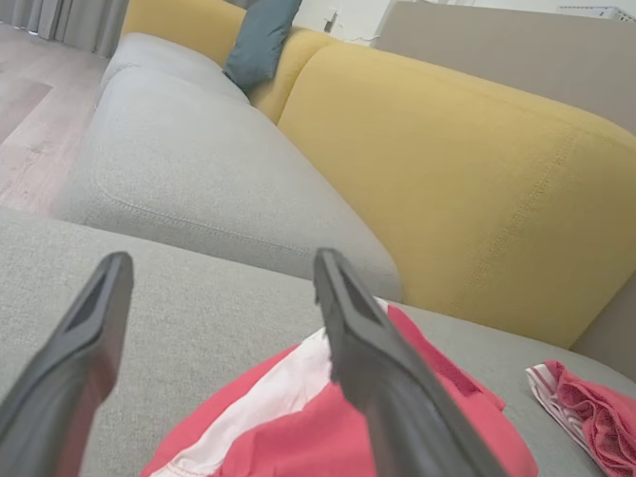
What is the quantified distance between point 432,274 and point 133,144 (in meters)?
0.552

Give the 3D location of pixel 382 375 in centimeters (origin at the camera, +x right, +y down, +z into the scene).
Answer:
(1.0, 2.2, 7.7)

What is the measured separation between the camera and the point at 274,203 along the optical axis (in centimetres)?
76.3

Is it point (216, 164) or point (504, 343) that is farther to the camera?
point (216, 164)

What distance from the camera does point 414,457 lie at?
0.066 metres

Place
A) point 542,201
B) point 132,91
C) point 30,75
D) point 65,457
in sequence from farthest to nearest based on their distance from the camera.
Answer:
point 30,75 → point 132,91 → point 542,201 → point 65,457

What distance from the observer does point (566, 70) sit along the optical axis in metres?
1.135

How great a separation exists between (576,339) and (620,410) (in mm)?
523

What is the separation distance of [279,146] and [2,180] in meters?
0.752

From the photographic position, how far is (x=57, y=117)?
169.9cm

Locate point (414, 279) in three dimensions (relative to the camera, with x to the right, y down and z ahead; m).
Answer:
(0.164, 0.072, 0.873)

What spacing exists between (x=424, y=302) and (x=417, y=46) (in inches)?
45.22

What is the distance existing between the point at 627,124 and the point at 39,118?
5.838 feet

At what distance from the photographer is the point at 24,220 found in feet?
1.292

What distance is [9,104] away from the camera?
159.8 centimetres

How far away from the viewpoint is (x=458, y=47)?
1.479m

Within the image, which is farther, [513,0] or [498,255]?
[513,0]

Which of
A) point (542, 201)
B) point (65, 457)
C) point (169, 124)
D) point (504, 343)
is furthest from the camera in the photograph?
point (169, 124)

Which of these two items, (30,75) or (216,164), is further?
(30,75)

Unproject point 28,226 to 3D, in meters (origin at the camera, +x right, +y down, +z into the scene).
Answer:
(-0.265, -0.010, 0.387)

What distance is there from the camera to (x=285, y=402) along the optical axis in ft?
0.966

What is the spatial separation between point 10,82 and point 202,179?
5.695 feet

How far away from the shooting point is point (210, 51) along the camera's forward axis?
268.1 cm
